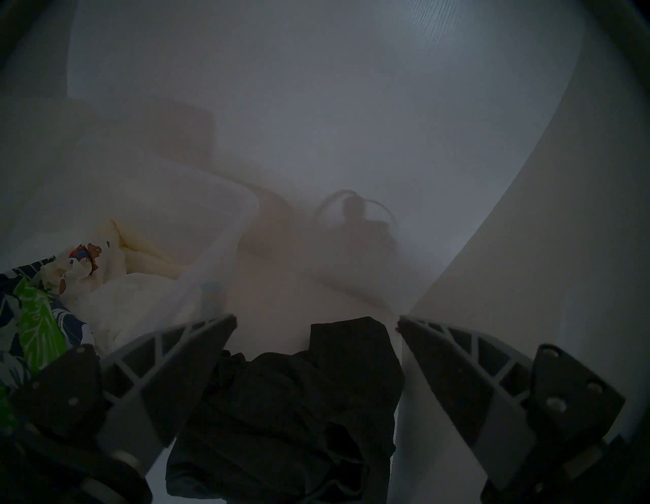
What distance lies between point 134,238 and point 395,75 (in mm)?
444

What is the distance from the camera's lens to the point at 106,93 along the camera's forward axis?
41.3 centimetres

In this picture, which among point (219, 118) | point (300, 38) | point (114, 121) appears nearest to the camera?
point (300, 38)

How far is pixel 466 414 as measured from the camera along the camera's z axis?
0.212ft

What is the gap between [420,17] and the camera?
0.246 metres

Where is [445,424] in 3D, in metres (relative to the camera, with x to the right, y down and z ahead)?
(0.151, 0.213, 0.264)

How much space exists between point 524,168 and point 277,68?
375 millimetres

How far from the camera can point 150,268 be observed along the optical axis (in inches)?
13.43

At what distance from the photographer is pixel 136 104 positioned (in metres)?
0.414

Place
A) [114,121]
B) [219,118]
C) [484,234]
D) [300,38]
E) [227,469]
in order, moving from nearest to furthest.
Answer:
[227,469] < [300,38] < [484,234] < [219,118] < [114,121]

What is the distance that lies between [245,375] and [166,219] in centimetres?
24.6

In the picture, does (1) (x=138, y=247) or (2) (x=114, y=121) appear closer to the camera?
(1) (x=138, y=247)

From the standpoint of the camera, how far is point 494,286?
0.290 metres

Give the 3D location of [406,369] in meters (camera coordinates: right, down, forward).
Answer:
(0.153, 0.216, 0.421)

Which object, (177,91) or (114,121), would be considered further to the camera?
(114,121)

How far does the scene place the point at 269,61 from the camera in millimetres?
325

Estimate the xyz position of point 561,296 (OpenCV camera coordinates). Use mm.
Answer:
(217, 43, 186)

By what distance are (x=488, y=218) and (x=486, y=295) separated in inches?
5.03

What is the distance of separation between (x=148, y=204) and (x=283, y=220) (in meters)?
0.230

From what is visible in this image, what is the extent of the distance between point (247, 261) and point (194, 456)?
1.204 ft

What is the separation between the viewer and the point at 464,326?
319mm

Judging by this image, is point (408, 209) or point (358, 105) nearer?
point (358, 105)

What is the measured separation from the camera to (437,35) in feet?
0.832
